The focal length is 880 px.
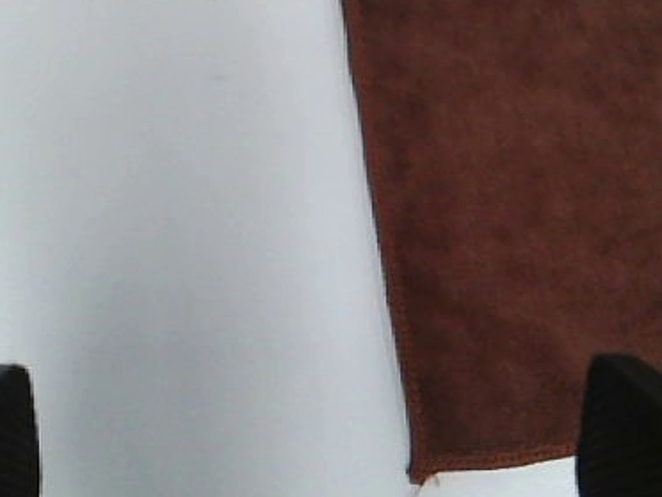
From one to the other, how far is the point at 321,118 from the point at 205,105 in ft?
0.134

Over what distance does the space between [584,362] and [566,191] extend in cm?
6.1

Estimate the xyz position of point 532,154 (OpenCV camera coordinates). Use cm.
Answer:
(7.3, -3.4, 32.1)

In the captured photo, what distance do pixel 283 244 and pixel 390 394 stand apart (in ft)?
0.199

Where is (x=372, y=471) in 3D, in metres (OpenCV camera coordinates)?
(0.013, 0.071, 0.287)

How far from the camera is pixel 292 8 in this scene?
0.315m

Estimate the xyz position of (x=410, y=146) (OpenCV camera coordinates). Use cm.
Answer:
(2.8, -3.6, 31.1)

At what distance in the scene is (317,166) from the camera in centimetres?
30.5

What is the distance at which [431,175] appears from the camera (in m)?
0.311

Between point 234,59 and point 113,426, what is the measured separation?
0.426 feet

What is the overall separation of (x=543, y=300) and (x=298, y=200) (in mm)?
92

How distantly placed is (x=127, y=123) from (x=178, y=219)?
0.037 m

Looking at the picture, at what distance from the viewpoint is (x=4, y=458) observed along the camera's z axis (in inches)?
4.24

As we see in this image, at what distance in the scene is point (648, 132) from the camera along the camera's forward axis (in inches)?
13.11

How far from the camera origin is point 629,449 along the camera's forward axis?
4.29 inches

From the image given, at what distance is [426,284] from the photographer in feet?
0.990

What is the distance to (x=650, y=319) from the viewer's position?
318mm

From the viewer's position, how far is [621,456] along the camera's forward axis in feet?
0.365
